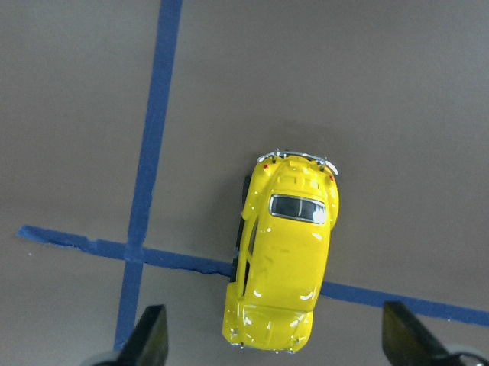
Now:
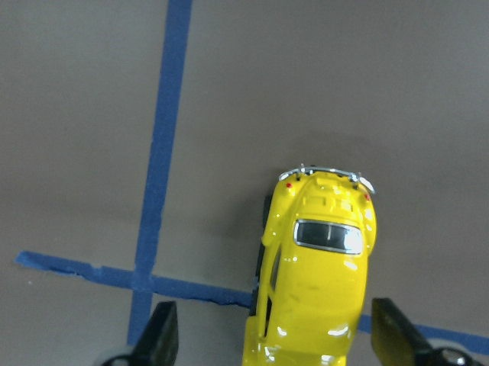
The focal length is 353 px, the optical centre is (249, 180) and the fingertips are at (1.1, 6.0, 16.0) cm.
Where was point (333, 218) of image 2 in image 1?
[303, 194]
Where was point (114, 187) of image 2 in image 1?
[109, 168]
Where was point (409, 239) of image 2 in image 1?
[366, 216]
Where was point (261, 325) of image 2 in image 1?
[240, 287]
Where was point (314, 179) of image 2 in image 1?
[287, 162]
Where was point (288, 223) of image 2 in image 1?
[264, 198]
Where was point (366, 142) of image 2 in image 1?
[331, 132]
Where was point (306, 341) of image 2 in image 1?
[278, 298]
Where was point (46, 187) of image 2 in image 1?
[47, 168]
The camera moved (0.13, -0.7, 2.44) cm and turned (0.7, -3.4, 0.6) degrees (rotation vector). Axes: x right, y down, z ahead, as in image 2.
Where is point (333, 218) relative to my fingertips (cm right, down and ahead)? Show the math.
Match in image 1: (303, 194)
Lens distortion: small
Without the rotation = (303, 194) rotated by (-0.7, 3.4, -0.6) degrees = (325, 198)
Parallax in y = 198 - 218 = -20 px
Pixels from centre = 198 - 180 = 18 px
Depth = (focal length × move down - pixels from centre × move ahead) / parallax = (353 × (-0.7) - 18 × 2.44) / (-20) = (-247.1 - 43.92) / (-20) = -291.02 / (-20) = 14.6 cm
Right of the camera = (x - centre x) × depth / focal length = (333 - 249) × 14.6 / 353 = 3.5 cm
Down from the camera = (y - centre y) × depth / focal length = (218 - 180) × 14.6 / 353 = 1.6 cm
Offset = (right, down, depth) - fingertips = (3.5, 1.6, 14.6) - (1.1, 6.0, 16.0) = (2.4, -4.4, -1.4) cm
Would the fingertips close on that exact spot? no
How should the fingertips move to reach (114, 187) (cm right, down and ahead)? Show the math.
Match in image 1: (109, 168)
Lens distortion: small
Without the rotation = (109, 168) rotated by (-0.7, 3.4, -0.6) degrees = (133, 174)
Parallax in x = 133 - 114 = 19 px
Pixels from centre = 133 - 249 = -116 px
Depth = (focal length × move right - pixels from centre × move ahead) / parallax = (353 × 0.13 - (-116) × 2.44) / 19 = (45.89 - (-283.04)) / 19 = 328.93 / 19 = 17.3 cm
Right of the camera = (x - centre x) × depth / focal length = (114 - 249) × 17.3 / 353 = -6.6 cm
Down from the camera = (y - centre y) × depth / focal length = (187 - 180) × 17.3 / 353 = 0.3 cm
Offset = (right, down, depth) - fingertips = (-6.6, 0.3, 17.3) - (1.1, 6.0, 16.0) = (-7.7, -5.7, 1.3) cm
Would the fingertips close on that exact spot? no
